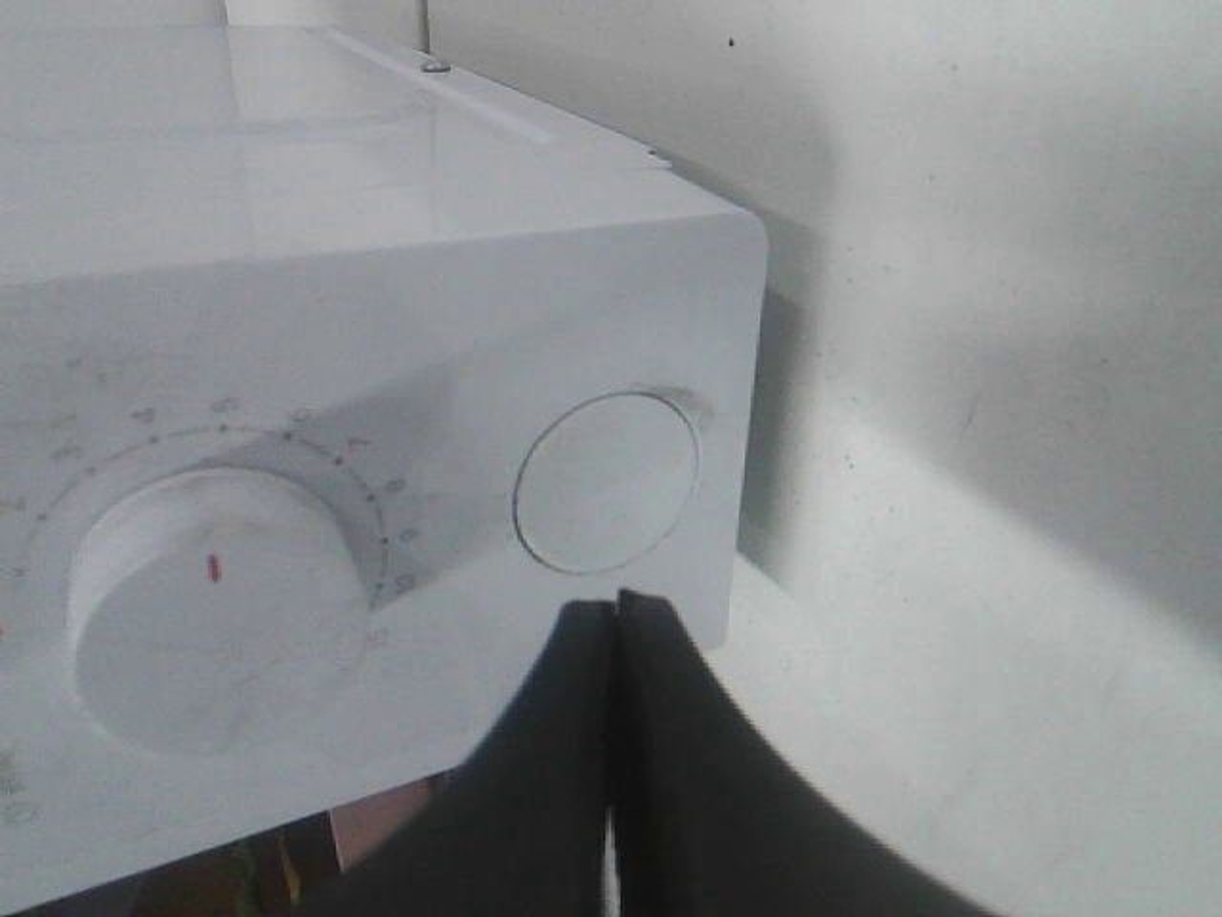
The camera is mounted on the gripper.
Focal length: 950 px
- Ignore everything else; how wide is the round button?
- 3.7 cm.
- Give the depth of the round button relative to the camera.
- 16.9 cm.
